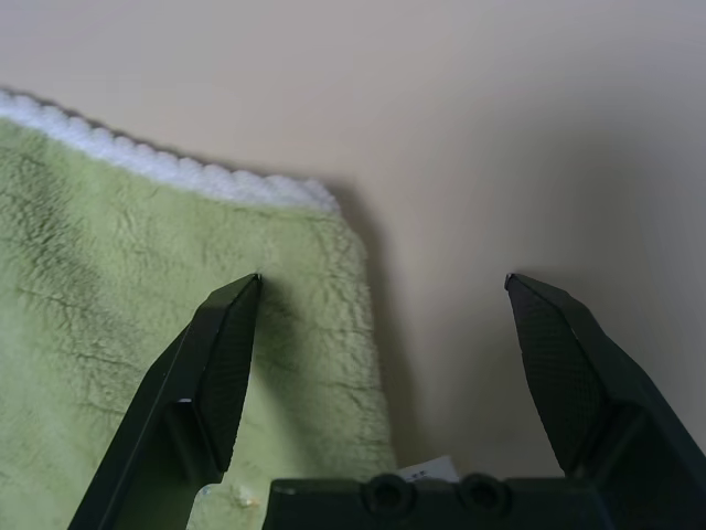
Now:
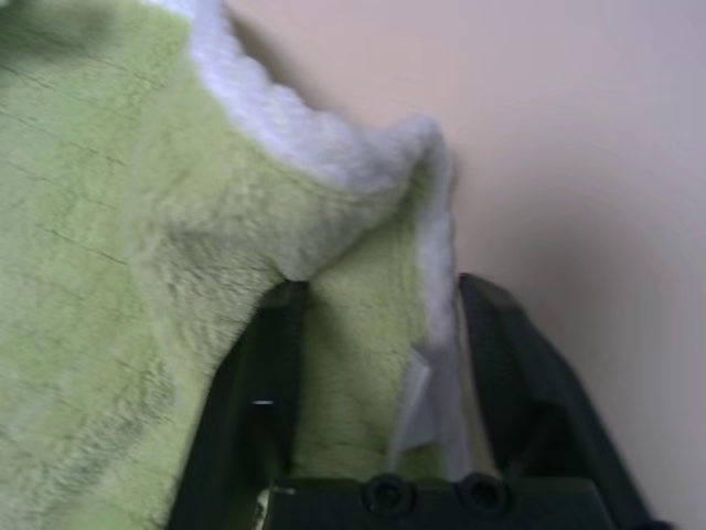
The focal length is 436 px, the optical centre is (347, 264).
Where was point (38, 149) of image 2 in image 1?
out of view
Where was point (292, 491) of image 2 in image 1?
on the gripper
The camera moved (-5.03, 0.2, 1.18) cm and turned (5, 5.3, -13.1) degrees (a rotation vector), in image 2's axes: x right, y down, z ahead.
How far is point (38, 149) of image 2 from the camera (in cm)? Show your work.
In image 1: out of view, so can't triangulate
Depth by eye ≈ 13.8 cm
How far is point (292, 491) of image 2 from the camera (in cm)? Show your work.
In image 1: it moves with the camera, so can't triangulate
Depth by eye ≈ 6.2 cm
